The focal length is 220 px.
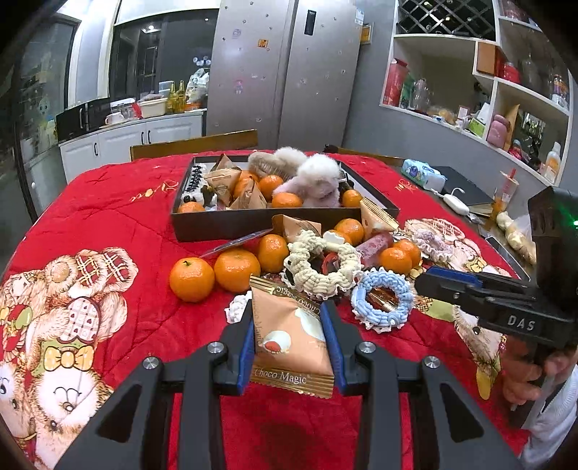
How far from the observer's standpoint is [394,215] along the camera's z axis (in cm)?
30.5

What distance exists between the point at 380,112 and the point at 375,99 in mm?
103

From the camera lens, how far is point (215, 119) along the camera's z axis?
3.470 ft

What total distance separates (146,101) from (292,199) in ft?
5.78

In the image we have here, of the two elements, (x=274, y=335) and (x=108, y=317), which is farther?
(x=108, y=317)

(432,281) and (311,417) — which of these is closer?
(311,417)

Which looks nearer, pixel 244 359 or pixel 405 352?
pixel 244 359

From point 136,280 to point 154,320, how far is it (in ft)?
0.18

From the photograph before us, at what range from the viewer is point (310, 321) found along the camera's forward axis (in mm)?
102

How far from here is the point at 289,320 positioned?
3.92 inches

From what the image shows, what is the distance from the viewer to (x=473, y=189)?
57.4 cm

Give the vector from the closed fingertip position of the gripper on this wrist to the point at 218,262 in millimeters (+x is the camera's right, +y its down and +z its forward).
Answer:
(-64, -22, 60)

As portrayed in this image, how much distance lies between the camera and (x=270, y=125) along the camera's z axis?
118.2cm

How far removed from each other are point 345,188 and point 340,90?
123.0 centimetres

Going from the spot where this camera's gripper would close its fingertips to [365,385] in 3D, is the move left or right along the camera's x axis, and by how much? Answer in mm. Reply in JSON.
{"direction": "right", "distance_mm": 28}

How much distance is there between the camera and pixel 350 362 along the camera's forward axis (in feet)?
0.24

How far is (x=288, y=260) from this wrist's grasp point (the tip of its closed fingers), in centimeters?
6.9

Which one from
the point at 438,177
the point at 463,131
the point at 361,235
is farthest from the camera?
the point at 463,131

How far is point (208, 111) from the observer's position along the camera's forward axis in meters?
1.01

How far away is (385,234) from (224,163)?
27.5 cm

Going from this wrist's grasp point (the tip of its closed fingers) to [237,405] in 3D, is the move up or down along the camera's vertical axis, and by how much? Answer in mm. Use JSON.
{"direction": "down", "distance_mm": 72}

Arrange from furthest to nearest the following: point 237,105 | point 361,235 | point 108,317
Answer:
point 237,105 > point 361,235 > point 108,317

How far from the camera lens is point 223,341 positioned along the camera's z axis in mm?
83

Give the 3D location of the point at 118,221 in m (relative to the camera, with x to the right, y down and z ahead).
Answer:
(-0.253, -0.039, 0.253)

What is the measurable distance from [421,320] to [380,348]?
0.16 m

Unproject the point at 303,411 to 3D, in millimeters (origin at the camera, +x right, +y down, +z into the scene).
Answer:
(10, 112, 121)

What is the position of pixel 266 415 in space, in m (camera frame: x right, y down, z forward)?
(-0.016, 0.112, 0.117)
